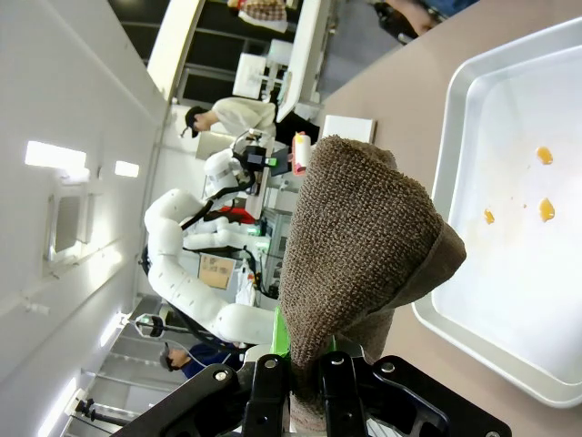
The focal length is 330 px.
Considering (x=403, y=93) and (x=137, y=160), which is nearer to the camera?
(x=403, y=93)

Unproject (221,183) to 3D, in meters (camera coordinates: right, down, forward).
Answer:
(-0.258, -0.155, 1.213)

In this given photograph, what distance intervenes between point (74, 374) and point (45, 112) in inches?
103.86

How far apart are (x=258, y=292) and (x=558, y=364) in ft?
7.936

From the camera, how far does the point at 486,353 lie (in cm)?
28.4

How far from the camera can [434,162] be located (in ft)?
1.552

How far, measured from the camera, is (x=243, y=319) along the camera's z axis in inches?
34.20

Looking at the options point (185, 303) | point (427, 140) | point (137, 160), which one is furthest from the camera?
point (137, 160)

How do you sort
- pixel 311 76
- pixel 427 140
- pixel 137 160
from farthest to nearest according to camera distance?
pixel 137 160 → pixel 311 76 → pixel 427 140

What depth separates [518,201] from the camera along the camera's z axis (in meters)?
0.299

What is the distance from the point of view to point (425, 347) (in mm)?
417

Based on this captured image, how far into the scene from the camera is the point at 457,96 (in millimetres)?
402

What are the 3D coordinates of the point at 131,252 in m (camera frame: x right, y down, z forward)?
(-2.436, 0.416, 4.684)

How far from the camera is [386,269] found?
0.323ft

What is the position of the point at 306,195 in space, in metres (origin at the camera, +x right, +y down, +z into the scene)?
(0.005, -0.010, 0.110)

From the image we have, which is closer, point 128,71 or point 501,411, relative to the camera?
point 501,411

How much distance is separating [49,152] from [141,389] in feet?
9.324

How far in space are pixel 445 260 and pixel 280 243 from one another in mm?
2347

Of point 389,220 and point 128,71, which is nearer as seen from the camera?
point 389,220

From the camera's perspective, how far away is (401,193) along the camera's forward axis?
0.324 ft

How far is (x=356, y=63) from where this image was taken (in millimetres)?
3025

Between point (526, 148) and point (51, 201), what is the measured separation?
292.0cm

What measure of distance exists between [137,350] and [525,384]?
4822 millimetres
